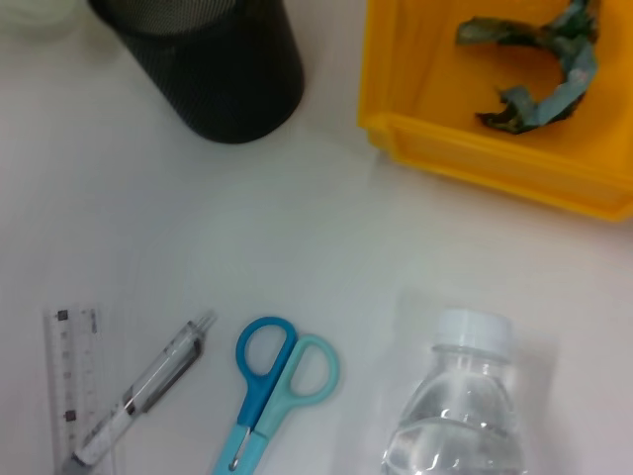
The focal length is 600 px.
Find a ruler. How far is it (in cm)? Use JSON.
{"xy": [73, 333], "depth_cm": 31.6}
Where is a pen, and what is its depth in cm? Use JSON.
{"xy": [181, 353], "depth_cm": 31.1}
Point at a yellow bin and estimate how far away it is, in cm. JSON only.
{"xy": [425, 88], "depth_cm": 33.5}
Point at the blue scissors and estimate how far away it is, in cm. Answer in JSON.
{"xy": [271, 398], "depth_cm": 29.8}
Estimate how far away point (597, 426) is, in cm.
27.7
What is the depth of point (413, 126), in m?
0.260
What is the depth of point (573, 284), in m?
0.297
